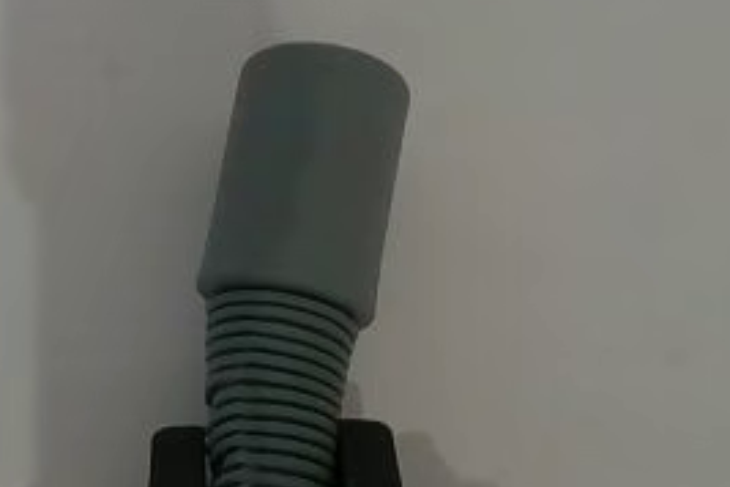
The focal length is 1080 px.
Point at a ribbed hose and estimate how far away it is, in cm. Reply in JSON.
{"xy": [277, 346], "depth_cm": 16.6}
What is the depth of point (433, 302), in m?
0.196
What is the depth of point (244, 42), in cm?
20.4
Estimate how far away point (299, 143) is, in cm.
17.0
